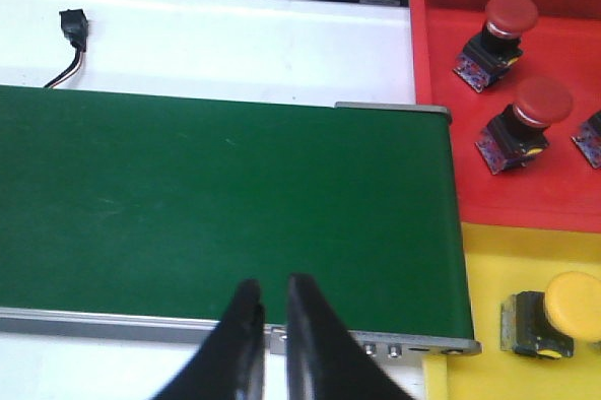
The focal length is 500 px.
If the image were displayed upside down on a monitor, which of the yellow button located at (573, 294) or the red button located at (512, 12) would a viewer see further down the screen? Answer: the red button
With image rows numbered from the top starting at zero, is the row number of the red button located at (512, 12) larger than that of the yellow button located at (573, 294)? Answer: no
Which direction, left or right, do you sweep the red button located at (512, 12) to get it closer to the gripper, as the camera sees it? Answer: left
